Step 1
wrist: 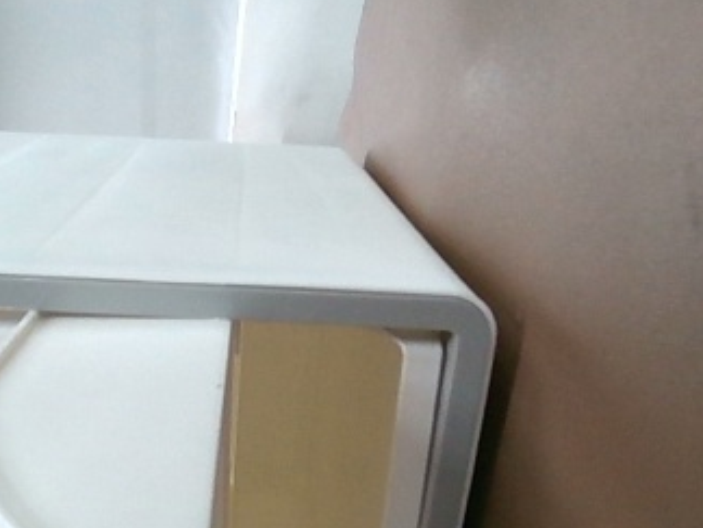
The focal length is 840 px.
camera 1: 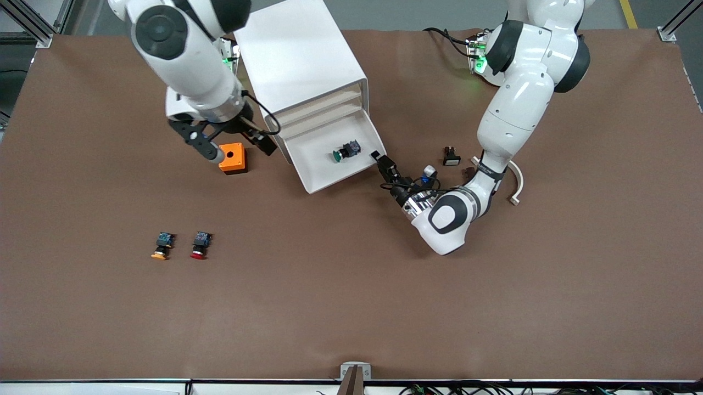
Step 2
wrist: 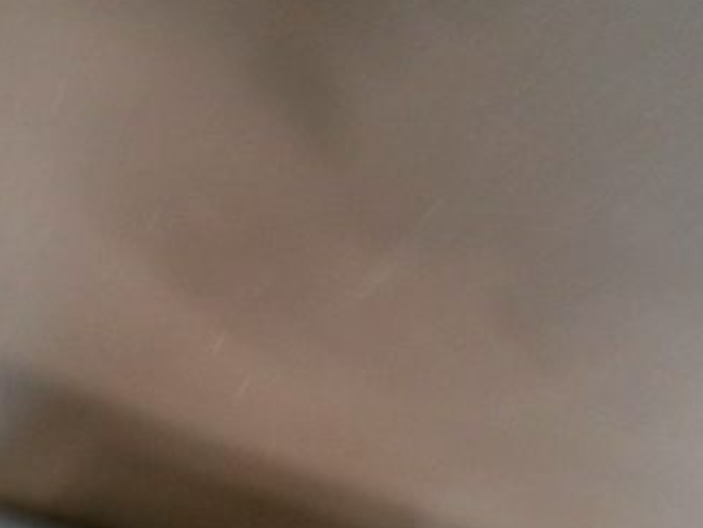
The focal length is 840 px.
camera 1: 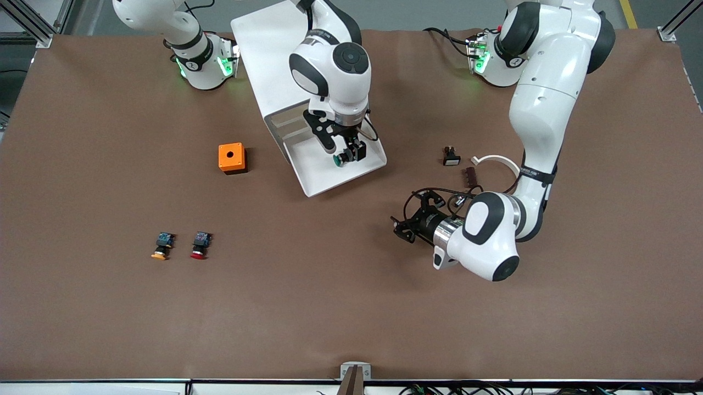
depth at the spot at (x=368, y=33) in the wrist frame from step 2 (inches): 6
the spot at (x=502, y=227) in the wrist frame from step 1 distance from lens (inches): 12
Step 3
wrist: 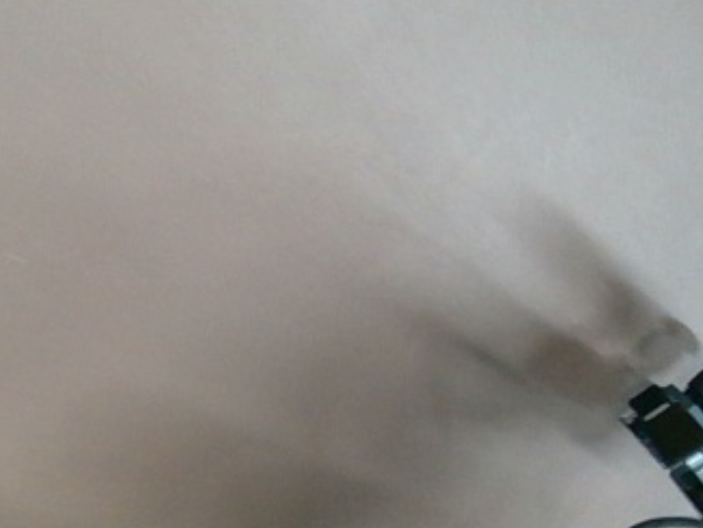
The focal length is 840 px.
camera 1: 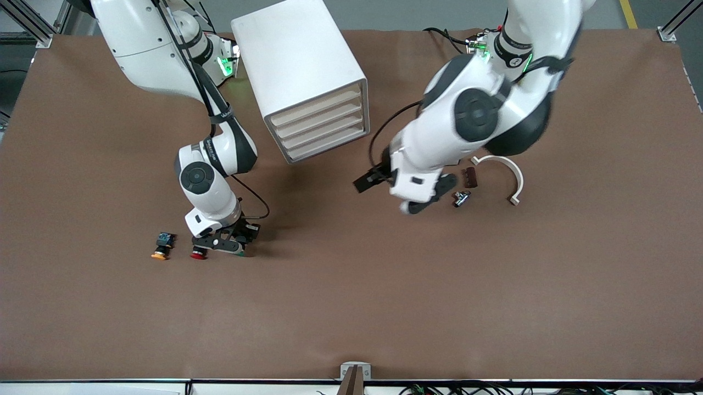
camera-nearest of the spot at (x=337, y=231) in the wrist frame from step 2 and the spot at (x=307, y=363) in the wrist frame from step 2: spot at (x=337, y=231) in the wrist frame from step 2
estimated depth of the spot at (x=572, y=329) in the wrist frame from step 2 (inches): 9
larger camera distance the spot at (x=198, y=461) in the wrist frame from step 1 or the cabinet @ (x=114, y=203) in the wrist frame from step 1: cabinet @ (x=114, y=203) in the wrist frame from step 1
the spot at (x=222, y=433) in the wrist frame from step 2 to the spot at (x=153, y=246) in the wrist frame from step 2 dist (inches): 4
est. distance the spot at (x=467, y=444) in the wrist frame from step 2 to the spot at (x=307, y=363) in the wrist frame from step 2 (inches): 3
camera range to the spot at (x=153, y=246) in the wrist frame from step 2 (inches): 9
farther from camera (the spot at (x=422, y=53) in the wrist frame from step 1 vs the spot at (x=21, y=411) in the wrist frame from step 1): spot at (x=422, y=53) in the wrist frame from step 1
